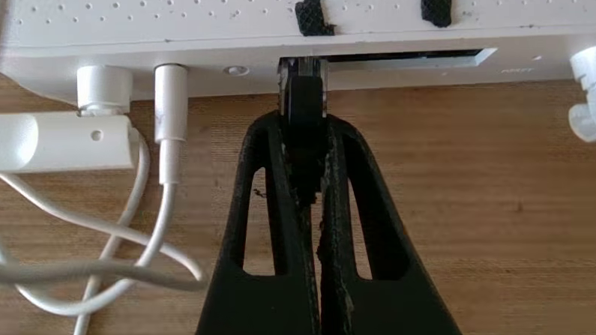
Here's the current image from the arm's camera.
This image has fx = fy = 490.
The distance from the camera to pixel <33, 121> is 4.1 in.
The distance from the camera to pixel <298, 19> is 4.3 in.
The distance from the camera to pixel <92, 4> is 4.1 in.
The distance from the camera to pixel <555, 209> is 6.3 in.
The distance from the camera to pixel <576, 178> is 6.4 in.
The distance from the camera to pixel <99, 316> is 5.6 in.
